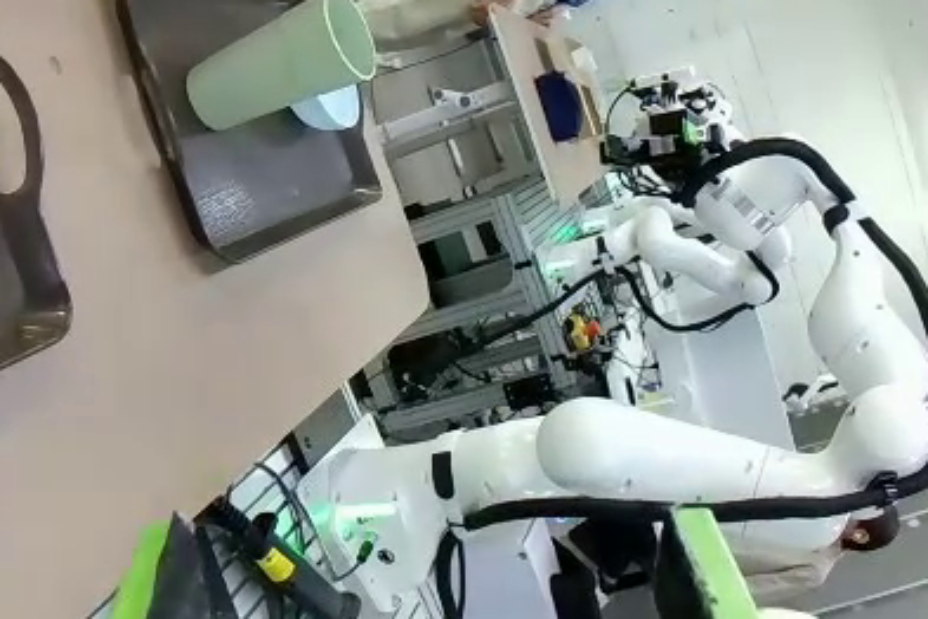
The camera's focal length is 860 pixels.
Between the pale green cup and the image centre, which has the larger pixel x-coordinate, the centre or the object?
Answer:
the centre
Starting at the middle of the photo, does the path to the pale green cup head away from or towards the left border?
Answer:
towards
